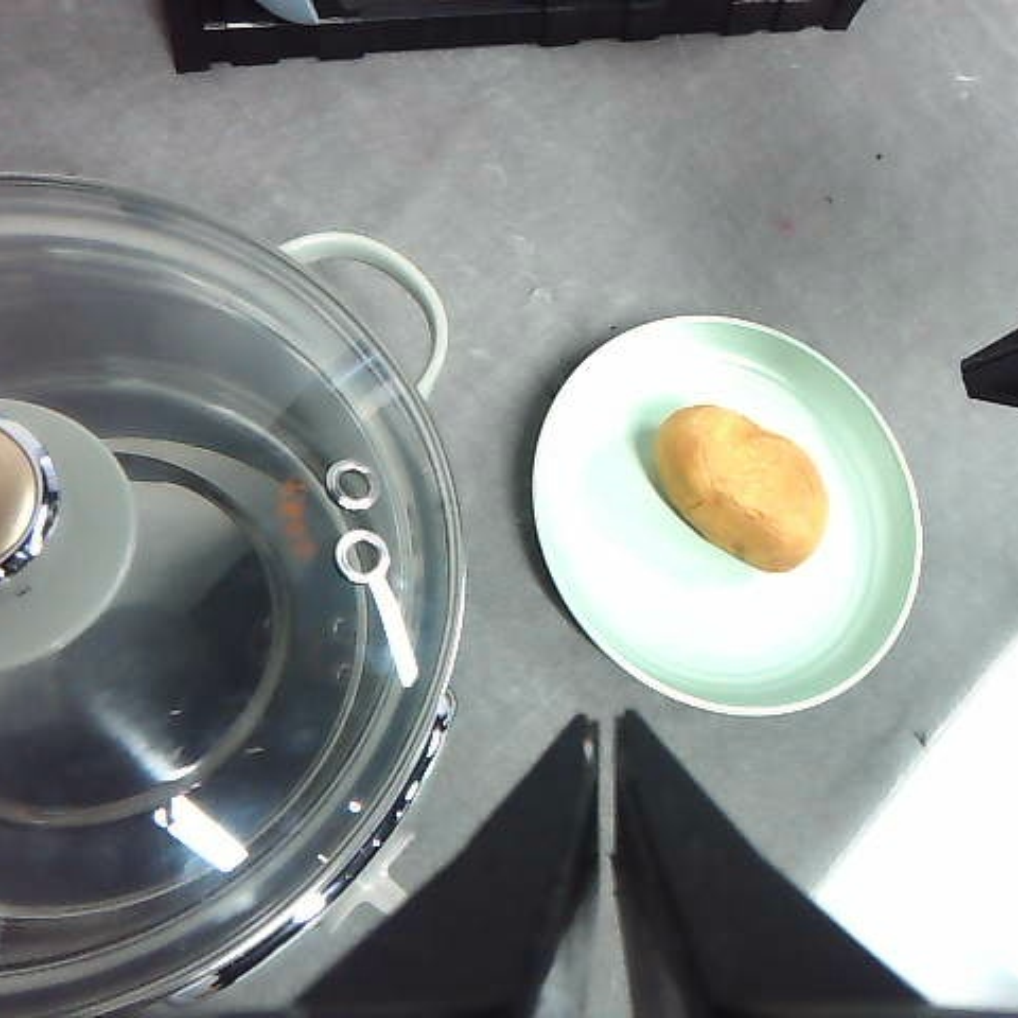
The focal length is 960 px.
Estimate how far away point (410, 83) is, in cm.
52.2
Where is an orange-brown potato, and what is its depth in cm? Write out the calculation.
Location: (745, 486)
Endpoints: (655, 440), (823, 531)
Span in the image = sqrt((823 - 655)^2 + (531 - 440)^2) = 191 px
True span ≈ 9.1 cm
Distance = focal length * true span / span in the image = 960 * 9.1 / 191 = 45.7 cm
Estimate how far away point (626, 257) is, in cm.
52.7
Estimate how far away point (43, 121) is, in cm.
45.6
